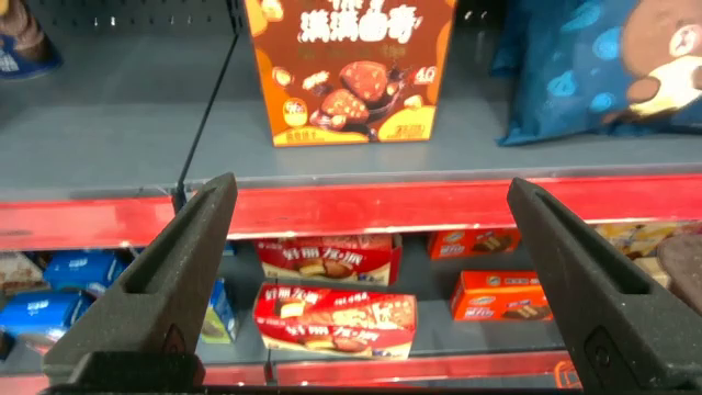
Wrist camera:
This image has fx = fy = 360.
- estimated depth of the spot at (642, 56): 10.1 in
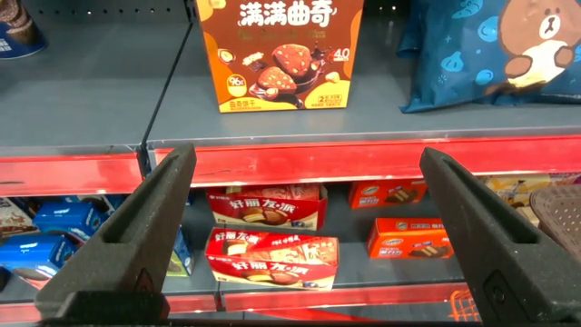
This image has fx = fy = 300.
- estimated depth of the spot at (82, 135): 11.8 in
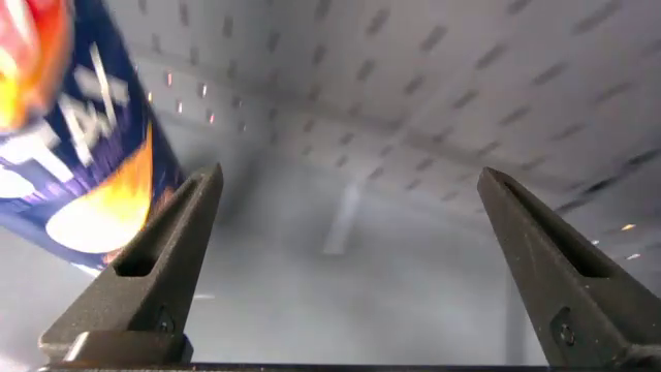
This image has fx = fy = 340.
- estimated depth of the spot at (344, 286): 8.9 in
